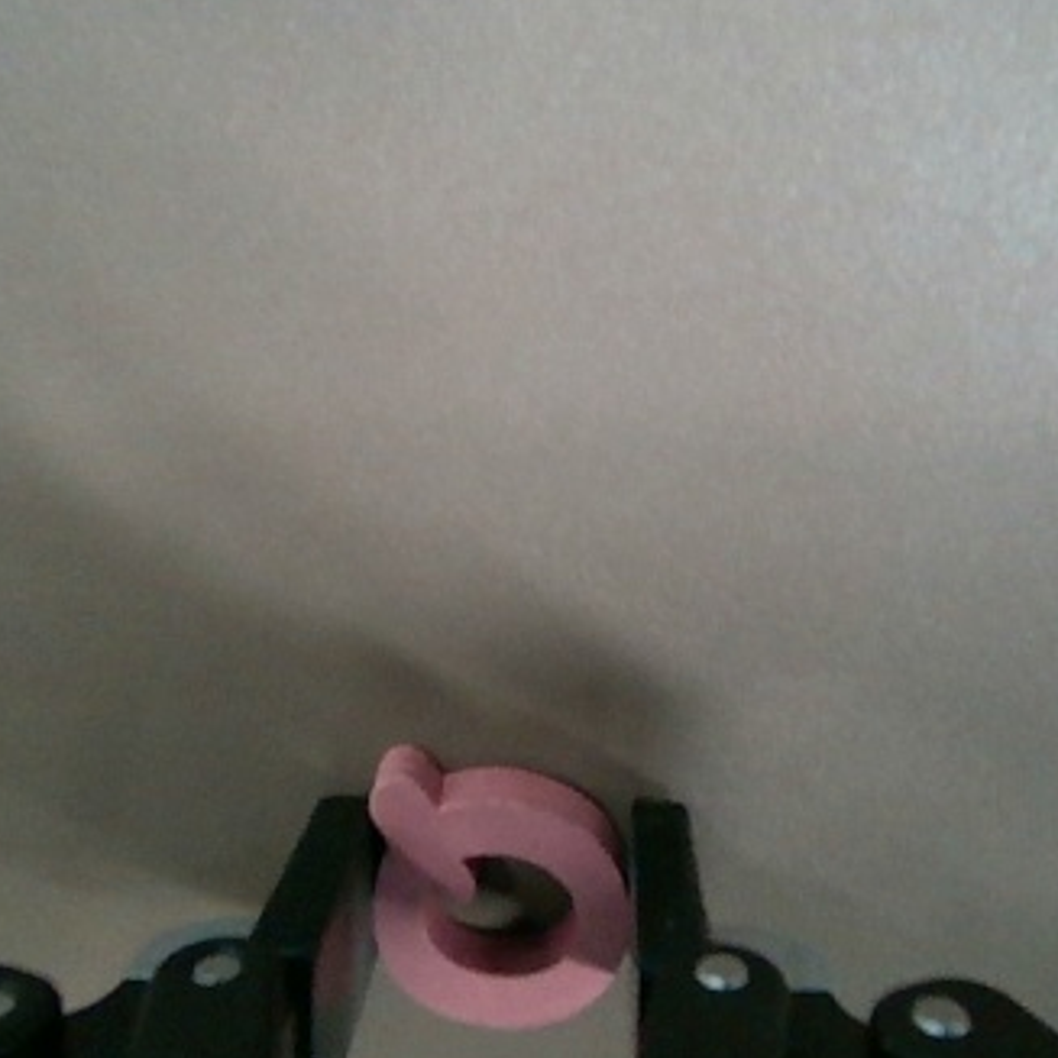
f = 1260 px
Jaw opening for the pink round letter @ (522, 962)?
2.9 cm
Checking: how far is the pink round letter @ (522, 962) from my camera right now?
14.7 cm
